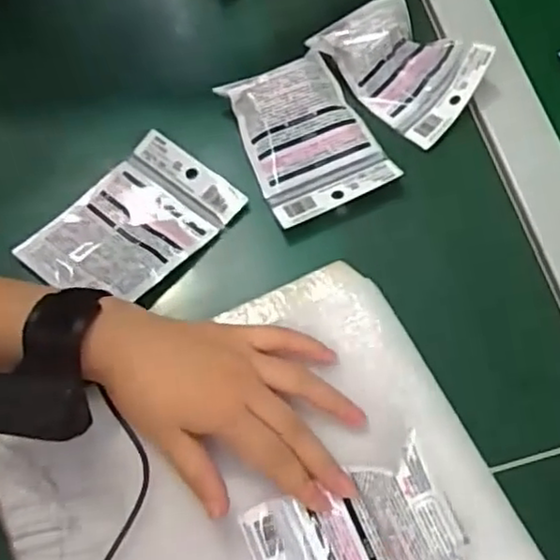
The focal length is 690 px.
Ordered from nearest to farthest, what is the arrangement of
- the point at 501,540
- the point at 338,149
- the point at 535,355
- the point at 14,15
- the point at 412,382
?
the point at 501,540
the point at 412,382
the point at 338,149
the point at 14,15
the point at 535,355

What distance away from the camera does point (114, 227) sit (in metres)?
0.508

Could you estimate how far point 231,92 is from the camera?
525 millimetres

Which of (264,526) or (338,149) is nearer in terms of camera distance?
(264,526)

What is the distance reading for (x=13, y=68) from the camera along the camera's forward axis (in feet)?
2.012

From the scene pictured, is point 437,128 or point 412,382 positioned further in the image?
point 437,128

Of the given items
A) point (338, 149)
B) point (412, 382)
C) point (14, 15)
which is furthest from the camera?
point (14, 15)

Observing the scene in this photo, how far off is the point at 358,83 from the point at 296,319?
0.204 metres

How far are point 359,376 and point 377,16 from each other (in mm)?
285

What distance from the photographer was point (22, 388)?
0.399 metres

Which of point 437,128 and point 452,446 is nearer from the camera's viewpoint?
point 452,446

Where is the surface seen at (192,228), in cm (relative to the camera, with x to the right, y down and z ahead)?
(-6.2, -3.7, 49.9)

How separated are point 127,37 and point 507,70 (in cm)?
32.6

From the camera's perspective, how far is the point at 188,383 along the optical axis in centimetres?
40.9

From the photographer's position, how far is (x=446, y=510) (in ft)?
1.216

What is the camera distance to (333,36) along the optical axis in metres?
0.542

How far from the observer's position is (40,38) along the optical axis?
61.7 centimetres

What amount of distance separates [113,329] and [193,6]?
0.335 meters

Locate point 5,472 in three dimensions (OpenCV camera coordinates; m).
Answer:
(-0.168, 0.119, 0.435)

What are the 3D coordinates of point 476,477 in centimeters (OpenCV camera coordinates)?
(12.3, 12.4, 42.0)

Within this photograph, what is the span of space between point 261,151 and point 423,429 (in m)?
0.231

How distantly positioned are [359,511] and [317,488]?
29 mm

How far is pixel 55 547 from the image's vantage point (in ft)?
1.387
